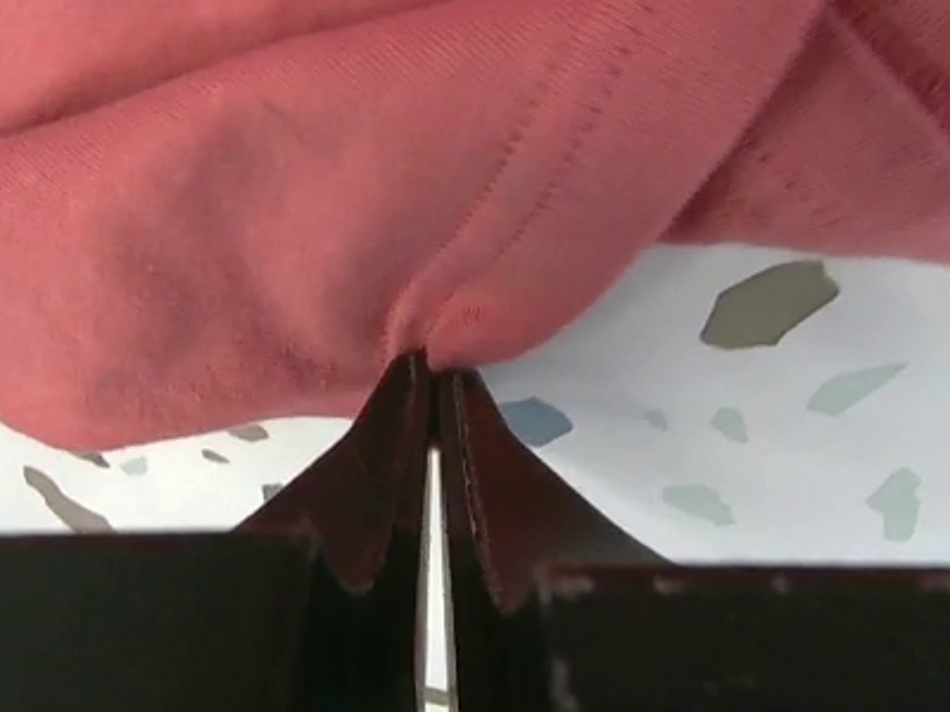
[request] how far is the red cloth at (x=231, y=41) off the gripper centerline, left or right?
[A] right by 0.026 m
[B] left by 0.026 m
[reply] [B] left by 0.026 m
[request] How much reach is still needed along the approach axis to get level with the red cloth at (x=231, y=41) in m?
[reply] 0.017 m.
